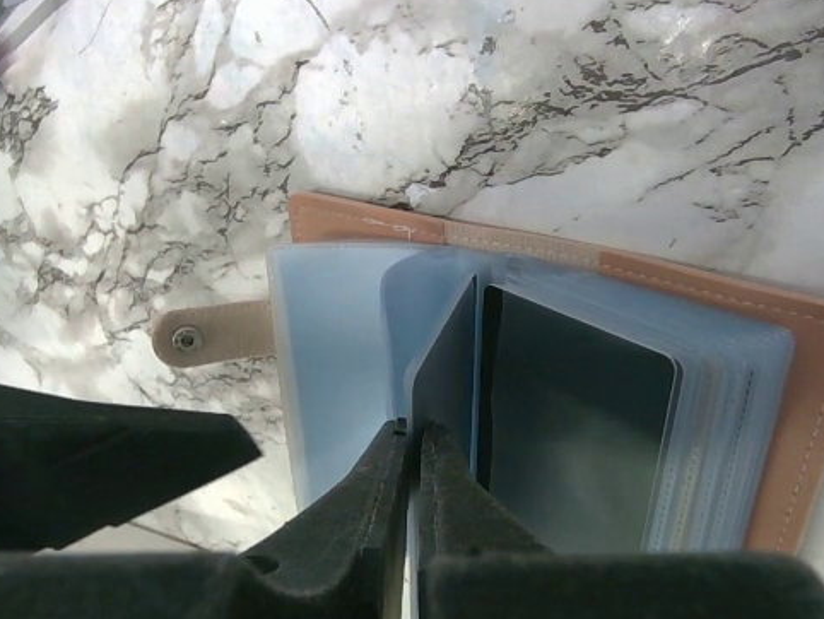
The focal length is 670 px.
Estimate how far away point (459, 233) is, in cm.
18.3
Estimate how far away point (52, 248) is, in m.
0.331
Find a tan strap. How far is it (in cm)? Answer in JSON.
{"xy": [207, 336], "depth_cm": 23.1}
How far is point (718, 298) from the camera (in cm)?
14.6
